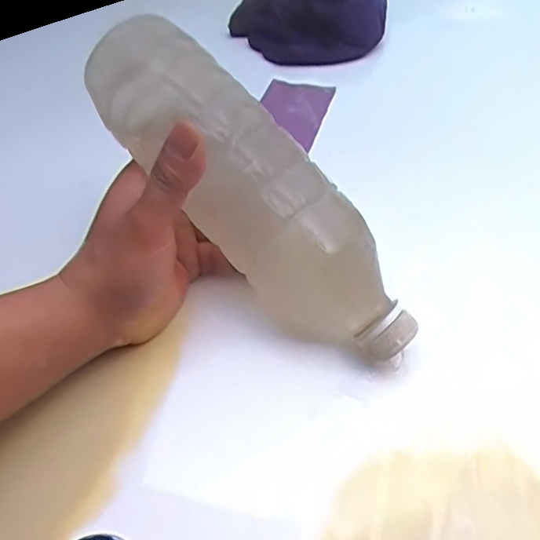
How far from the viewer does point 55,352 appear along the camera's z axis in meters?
0.29

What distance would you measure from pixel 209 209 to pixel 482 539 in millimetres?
208

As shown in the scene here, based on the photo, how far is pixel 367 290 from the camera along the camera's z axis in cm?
28.2

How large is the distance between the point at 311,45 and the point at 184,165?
9.96 inches

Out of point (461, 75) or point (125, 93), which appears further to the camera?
point (461, 75)

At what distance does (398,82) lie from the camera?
526 millimetres

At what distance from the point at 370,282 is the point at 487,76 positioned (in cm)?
39.2

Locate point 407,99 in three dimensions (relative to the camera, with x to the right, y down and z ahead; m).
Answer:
(0.134, -0.167, 0.541)

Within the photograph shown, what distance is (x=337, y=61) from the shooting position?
490 mm

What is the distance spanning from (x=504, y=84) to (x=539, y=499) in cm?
45.2

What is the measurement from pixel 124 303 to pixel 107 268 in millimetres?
21

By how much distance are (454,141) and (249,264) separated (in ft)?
1.26

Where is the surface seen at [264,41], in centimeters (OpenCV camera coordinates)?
(-0.5, -20.3, 49.5)

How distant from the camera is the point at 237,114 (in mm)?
280

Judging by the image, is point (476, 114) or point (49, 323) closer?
point (49, 323)

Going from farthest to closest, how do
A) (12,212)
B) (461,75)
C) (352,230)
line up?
(461,75)
(12,212)
(352,230)

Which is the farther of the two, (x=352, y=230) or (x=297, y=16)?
(x=297, y=16)

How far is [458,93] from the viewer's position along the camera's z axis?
567mm

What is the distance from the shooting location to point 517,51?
56.5 centimetres

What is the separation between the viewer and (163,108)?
0.28m

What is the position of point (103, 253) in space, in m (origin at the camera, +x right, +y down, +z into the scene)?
(-0.085, -0.008, 0.281)

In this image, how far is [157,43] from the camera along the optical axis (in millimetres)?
285

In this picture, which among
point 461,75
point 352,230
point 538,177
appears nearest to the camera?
point 352,230
